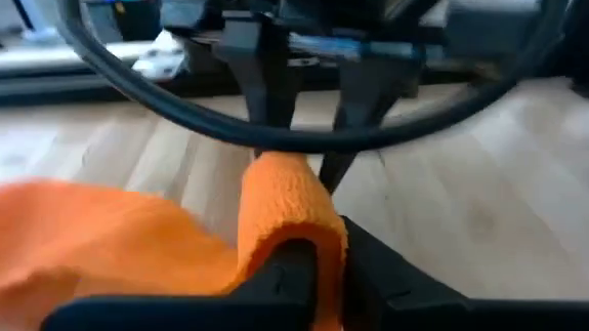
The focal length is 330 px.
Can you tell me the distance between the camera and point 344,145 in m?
0.103

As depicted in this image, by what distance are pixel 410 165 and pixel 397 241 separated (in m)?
0.070

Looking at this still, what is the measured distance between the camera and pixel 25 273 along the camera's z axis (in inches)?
6.40

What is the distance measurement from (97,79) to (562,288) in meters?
0.403

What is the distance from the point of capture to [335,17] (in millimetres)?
149

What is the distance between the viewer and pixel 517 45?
116 millimetres

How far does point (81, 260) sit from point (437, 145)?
0.804 feet

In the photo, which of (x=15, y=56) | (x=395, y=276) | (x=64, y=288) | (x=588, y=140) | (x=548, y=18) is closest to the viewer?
(x=395, y=276)

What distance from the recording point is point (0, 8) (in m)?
3.356

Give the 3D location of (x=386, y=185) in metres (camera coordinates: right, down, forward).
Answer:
(0.061, 0.014, 0.222)

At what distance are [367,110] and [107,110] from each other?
0.902 ft

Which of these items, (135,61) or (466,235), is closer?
(466,235)

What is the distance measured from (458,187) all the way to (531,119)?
0.393 ft

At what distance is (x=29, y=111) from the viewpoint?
1.074 ft

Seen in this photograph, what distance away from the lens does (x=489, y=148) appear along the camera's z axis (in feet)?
0.819

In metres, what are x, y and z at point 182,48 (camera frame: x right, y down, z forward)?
(-0.121, -0.126, 0.358)

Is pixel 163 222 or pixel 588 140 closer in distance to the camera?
pixel 163 222

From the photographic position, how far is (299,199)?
0.306 ft

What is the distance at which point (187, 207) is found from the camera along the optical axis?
214 mm

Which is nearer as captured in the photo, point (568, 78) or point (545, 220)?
point (545, 220)

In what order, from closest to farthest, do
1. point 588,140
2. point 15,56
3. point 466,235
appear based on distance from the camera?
point 466,235, point 588,140, point 15,56

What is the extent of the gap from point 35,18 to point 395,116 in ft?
12.767

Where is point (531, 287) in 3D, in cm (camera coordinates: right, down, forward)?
(11.7, 6.0, 16.3)
